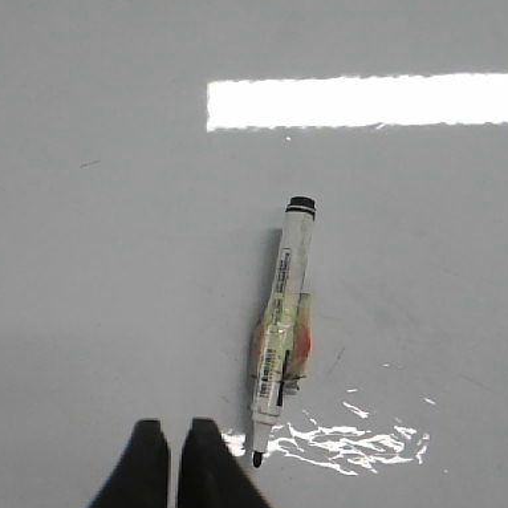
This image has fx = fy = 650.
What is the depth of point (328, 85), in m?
0.37
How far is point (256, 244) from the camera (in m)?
0.36
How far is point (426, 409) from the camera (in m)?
0.34
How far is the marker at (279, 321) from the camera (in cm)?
32.3
